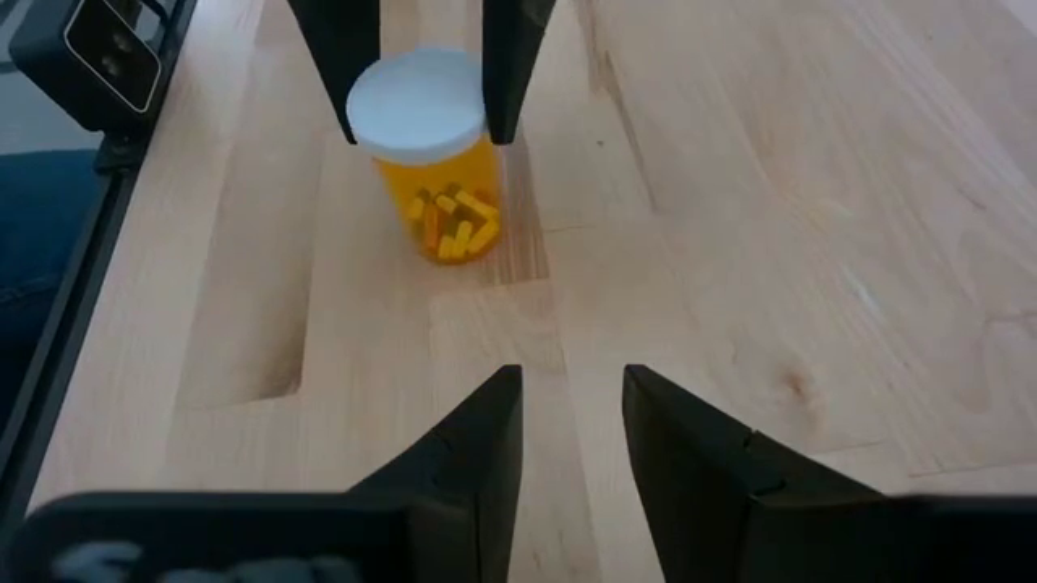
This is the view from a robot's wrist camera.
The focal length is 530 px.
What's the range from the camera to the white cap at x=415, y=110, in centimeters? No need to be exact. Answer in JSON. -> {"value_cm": 16}
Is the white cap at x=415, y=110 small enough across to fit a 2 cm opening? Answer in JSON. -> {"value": false}
